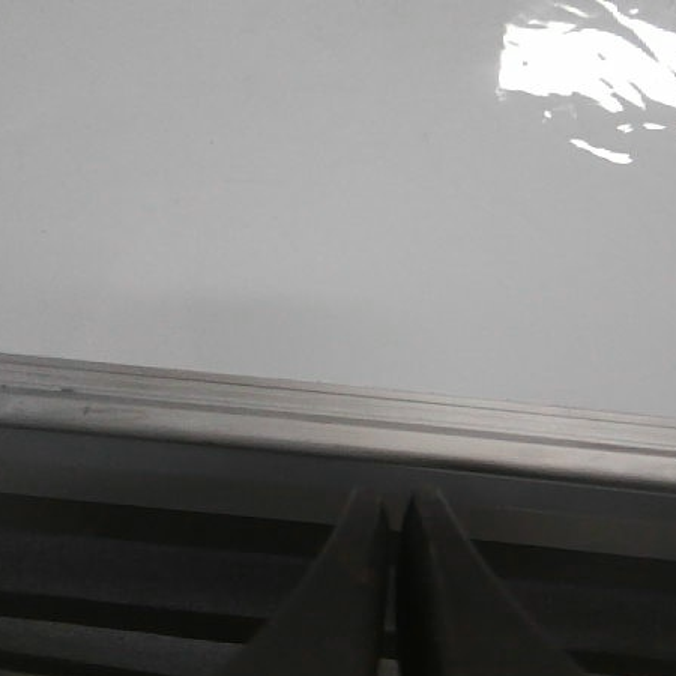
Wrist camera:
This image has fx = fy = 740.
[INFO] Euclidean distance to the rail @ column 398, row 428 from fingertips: 86 mm
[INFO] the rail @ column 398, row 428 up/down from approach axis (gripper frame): down 24 mm
